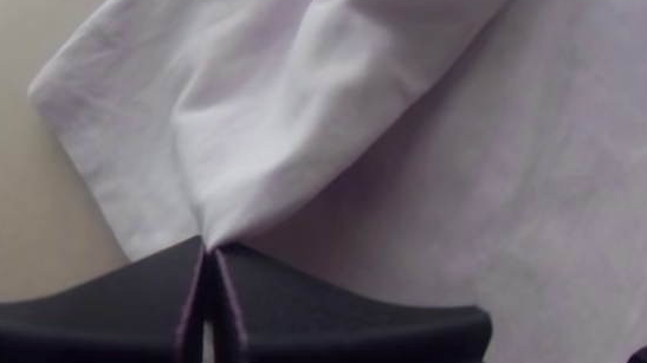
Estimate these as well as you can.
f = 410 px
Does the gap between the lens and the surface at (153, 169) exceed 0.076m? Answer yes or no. yes
